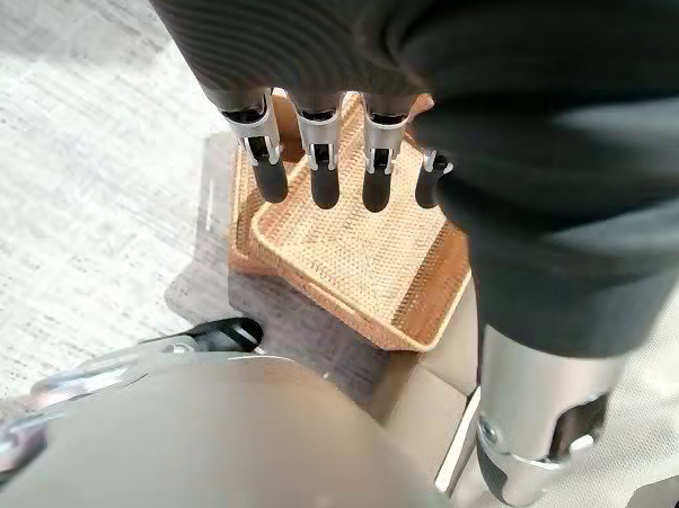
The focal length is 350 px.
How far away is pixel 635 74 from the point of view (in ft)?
0.130

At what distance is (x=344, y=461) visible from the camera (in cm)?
15.4

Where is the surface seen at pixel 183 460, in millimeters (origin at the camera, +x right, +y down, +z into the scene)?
(-63, 83, 137)

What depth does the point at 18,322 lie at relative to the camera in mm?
505

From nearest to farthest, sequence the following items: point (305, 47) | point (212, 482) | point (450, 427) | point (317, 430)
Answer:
point (305, 47), point (212, 482), point (317, 430), point (450, 427)

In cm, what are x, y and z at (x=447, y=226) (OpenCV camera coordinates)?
(18.5, -4.6, 59.7)

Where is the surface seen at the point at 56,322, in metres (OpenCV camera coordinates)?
(-0.419, 0.103, 0.519)

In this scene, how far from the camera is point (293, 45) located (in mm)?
69

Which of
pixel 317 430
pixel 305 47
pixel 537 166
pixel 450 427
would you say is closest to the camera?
pixel 537 166

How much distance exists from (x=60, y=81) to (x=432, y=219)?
653 millimetres

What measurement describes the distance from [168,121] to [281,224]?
0.298 m

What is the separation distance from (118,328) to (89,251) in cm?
12.8

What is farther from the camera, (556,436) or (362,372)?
(362,372)

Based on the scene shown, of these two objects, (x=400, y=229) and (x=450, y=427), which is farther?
(x=400, y=229)

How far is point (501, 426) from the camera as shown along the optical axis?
0.069 metres

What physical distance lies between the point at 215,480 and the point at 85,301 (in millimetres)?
536

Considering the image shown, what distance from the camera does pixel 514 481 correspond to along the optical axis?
7.2cm

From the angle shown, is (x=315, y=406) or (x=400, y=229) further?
(x=400, y=229)

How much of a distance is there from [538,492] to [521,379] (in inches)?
1.41

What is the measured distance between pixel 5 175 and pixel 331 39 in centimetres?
69.9

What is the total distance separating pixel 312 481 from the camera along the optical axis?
0.130 m

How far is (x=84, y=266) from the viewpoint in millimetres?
546

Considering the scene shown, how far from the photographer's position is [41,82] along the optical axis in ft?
1.916
